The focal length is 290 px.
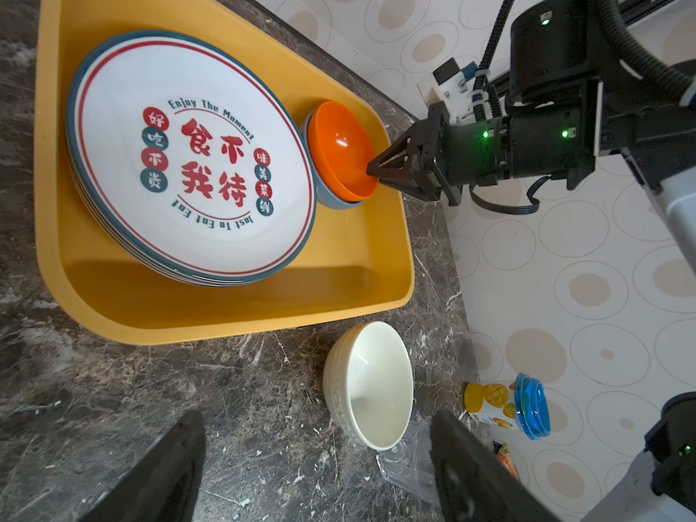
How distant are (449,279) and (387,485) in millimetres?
391

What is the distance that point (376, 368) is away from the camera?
0.36 meters

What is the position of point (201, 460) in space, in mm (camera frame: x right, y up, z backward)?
(-47, -59, -88)

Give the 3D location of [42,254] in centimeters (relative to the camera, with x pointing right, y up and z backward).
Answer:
(-14.1, 0.3, -12.0)

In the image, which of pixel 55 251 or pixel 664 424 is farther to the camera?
pixel 664 424

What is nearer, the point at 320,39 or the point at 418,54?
the point at 320,39

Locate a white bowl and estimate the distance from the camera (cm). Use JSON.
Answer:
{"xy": [374, 388], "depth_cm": 35.3}

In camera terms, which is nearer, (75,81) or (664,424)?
(75,81)

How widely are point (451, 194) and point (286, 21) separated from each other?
1.189ft

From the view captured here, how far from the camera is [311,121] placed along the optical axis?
0.32m

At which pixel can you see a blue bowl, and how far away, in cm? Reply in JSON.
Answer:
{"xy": [328, 203], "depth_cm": 34.8}

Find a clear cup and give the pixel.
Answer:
[405, 461]

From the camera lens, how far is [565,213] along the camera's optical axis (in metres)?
0.63

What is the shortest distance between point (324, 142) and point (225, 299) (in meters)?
0.21

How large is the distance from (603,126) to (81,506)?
427mm

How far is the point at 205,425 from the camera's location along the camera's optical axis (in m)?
0.22

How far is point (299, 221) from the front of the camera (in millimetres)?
287

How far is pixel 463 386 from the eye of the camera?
23.07 inches

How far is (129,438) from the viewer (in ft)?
0.61

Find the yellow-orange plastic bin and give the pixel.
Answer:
(220, 316)

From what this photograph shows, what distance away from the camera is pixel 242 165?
0.872ft
